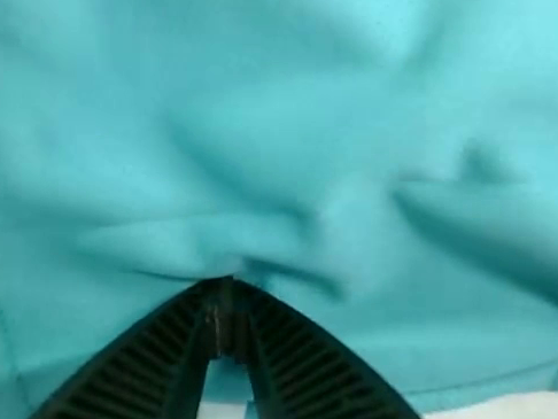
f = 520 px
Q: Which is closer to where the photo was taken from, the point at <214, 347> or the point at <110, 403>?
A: point at <110, 403>
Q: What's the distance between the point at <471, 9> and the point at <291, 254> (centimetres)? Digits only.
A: 7
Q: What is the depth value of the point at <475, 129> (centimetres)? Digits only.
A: 12
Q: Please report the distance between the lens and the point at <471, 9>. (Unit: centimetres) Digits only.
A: 11
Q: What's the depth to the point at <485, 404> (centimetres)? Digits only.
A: 14
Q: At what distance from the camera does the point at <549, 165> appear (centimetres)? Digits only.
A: 12
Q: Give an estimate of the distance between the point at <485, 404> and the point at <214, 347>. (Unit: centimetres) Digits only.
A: 8
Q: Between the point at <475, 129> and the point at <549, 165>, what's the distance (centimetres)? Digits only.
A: 2
